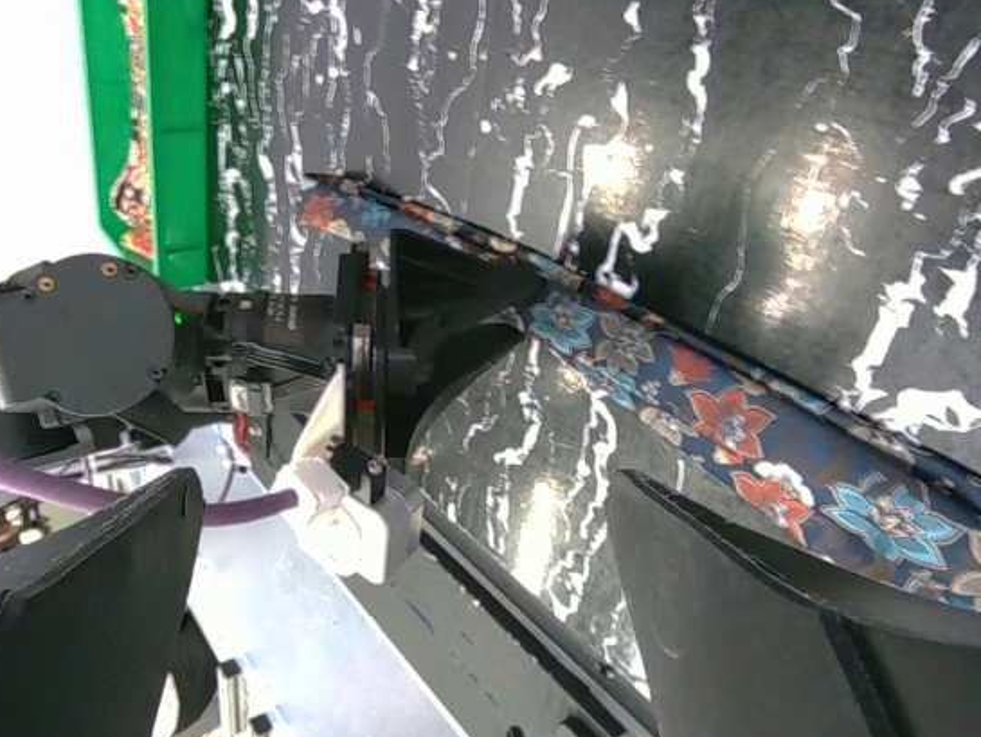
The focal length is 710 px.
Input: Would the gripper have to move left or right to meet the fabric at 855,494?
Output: right
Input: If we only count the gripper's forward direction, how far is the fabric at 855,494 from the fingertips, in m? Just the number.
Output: 0.052
